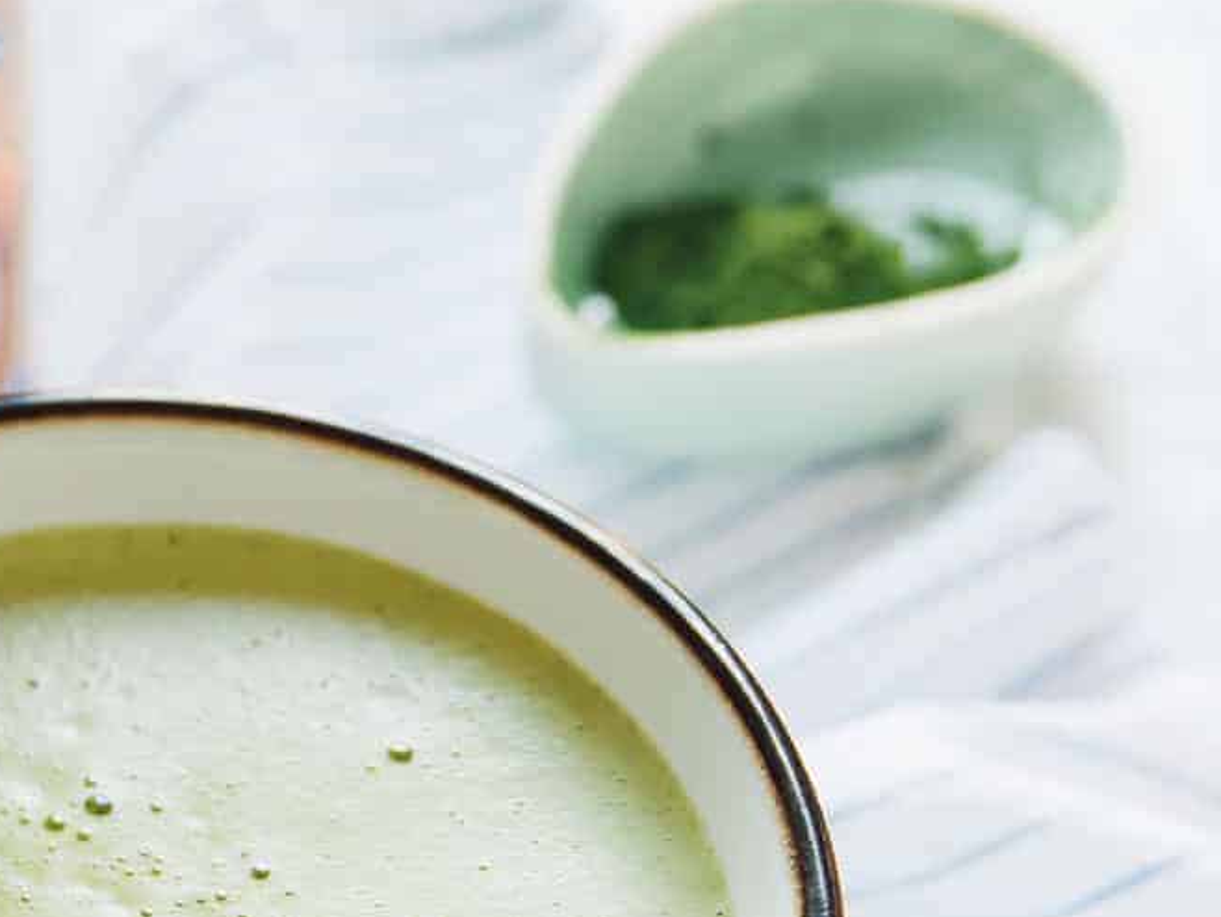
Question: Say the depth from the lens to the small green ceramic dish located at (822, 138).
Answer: 65.2 centimeters

